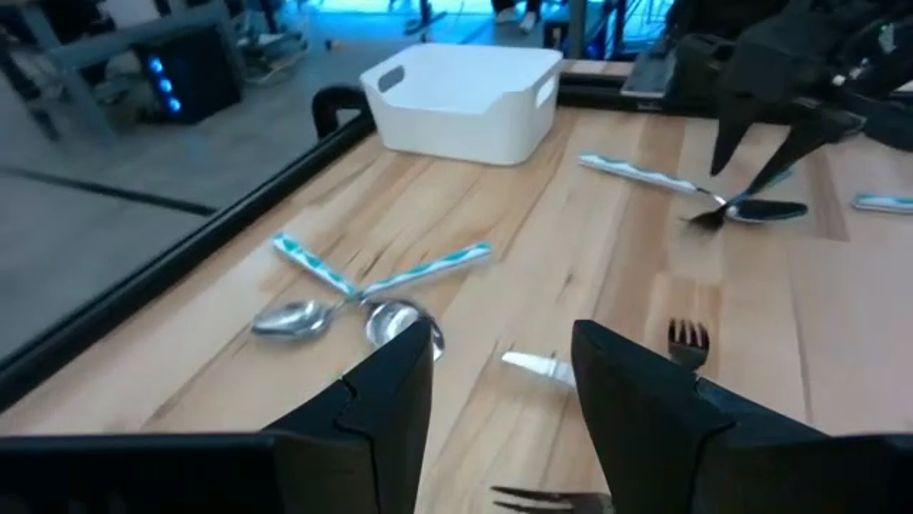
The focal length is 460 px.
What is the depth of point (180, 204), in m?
2.157
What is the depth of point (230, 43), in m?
3.069
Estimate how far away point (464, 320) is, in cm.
32.1
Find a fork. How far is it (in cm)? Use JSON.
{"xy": [689, 337], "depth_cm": 27.8}
